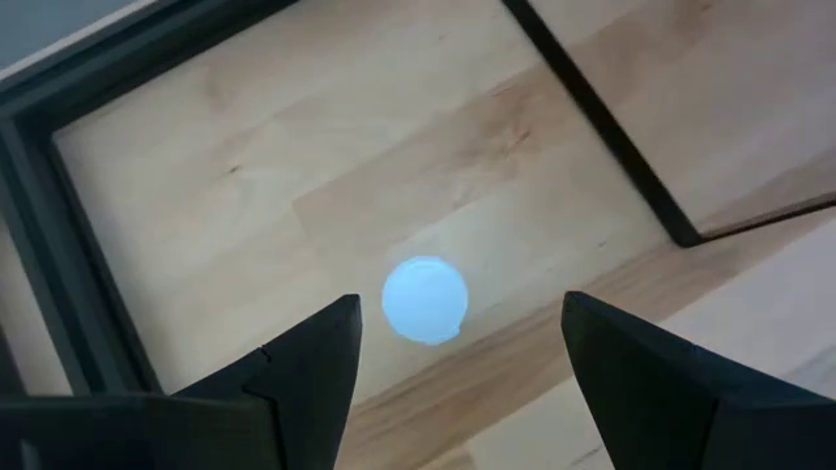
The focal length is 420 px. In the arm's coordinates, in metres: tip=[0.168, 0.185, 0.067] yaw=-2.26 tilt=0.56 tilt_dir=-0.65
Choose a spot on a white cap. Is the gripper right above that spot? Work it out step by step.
White cap: at (425, 299)
Spot straight below the gripper: (458, 315)
Offset right in the picture: about -0.009 m
Offset up in the picture: about 0.005 m
Picture right, in the arm's axes = (cos(yaw), sin(yaw)) = (cos(-2.26), sin(-2.26)) = (-0.636, -0.772)
Picture up, in the arm's axes = (-sin(yaw), cos(yaw)) = (0.772, -0.636)
Move = offset right * picture right + offset up * picture up = -0.009 * (-0.636, -0.772) + 0.005 * (0.772, -0.636) = (0.010, 0.004) m
Target = tip + move = (0.168, 0.185) + (0.010, 0.004) = (0.178, 0.189) m
Distance to move = sqrt(0.010^2 + 0.004^2) = 0.011 m
Lined up (within 0.02 m)? 0.011 < 0.02, so yes
